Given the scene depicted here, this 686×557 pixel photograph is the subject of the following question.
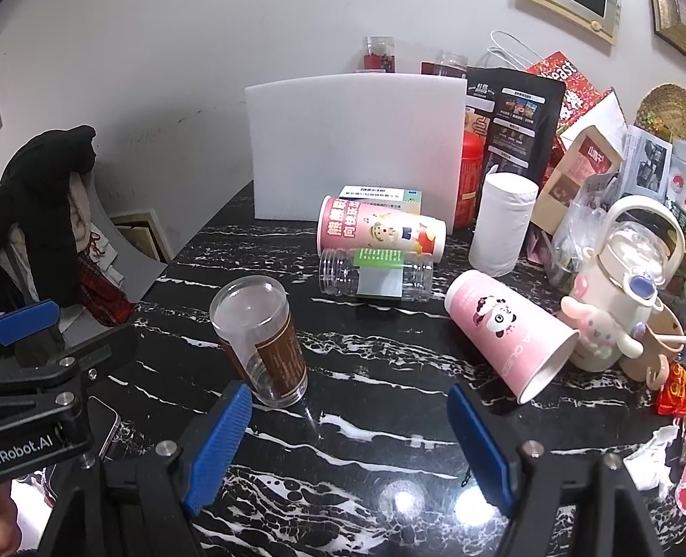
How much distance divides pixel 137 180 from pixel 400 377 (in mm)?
1037

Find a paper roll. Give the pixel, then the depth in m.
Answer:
[503,221], 0.348 m

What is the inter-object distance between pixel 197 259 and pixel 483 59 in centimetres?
67.6

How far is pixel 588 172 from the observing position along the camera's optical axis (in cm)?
31.7

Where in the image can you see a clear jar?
(375, 276)

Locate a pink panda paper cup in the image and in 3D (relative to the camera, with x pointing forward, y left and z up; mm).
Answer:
(510, 333), at (244, -150, -48)

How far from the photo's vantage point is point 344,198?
444 millimetres

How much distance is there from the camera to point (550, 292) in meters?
0.371

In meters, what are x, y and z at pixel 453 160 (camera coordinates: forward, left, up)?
(0.401, -0.157, 0.173)

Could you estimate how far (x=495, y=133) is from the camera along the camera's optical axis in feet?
1.366

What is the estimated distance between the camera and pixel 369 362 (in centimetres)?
31.4

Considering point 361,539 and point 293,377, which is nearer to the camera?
point 361,539

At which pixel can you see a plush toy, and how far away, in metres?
(597, 330), 0.215 metres

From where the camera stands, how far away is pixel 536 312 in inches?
9.61

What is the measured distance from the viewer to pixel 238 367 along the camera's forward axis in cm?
22.8

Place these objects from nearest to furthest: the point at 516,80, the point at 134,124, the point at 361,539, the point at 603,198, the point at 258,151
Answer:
the point at 361,539 < the point at 603,198 < the point at 516,80 < the point at 258,151 < the point at 134,124

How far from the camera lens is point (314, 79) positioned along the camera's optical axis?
0.392m

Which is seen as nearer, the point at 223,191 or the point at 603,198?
the point at 603,198

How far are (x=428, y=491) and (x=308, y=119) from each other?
50.4cm

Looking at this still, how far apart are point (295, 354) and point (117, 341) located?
15.6 centimetres

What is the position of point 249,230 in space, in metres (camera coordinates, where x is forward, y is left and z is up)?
(0.535, 0.169, 0.088)
